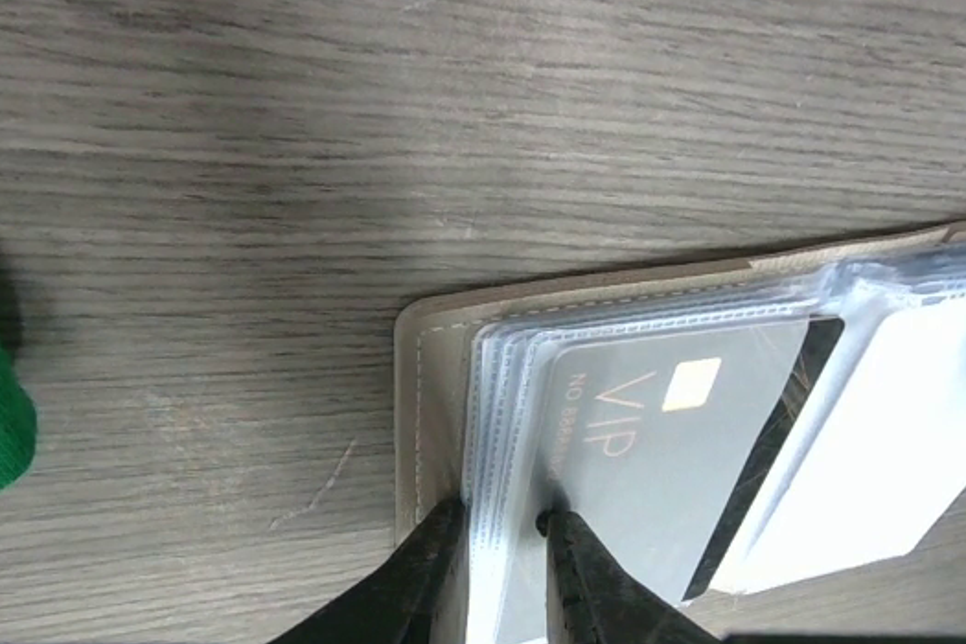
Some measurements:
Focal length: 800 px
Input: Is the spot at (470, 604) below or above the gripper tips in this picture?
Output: below
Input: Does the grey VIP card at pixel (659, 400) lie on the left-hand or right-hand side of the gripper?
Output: right
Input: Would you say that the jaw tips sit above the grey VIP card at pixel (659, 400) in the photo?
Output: no
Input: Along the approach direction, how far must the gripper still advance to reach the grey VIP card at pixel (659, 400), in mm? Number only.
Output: 8
